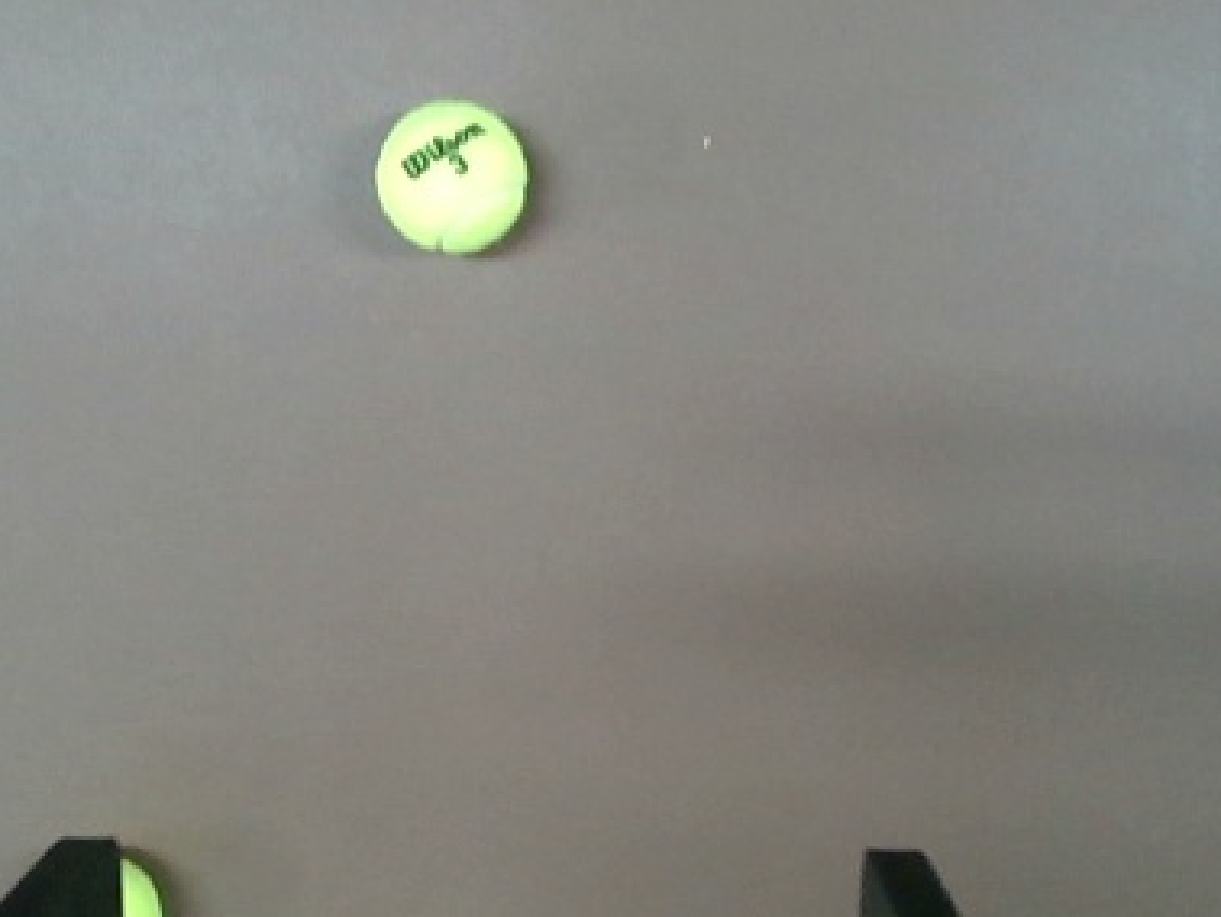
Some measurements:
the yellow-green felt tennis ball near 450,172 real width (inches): 2.6
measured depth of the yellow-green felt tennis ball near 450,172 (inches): 21.8
